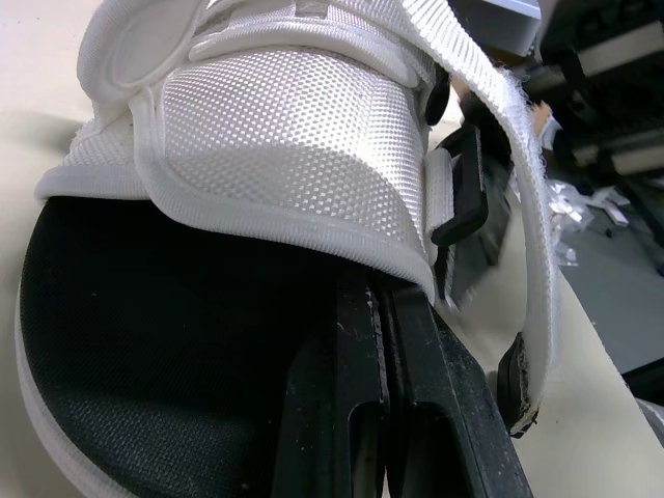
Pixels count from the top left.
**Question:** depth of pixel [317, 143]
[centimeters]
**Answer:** Roughly 7.2 centimeters

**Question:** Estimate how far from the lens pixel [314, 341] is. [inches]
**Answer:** Roughly 2.6 inches

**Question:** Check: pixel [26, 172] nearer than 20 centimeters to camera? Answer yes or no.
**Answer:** Yes

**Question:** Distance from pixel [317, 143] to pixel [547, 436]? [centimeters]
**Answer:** Roughly 10.1 centimeters

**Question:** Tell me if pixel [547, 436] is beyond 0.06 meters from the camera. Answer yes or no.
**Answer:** Yes

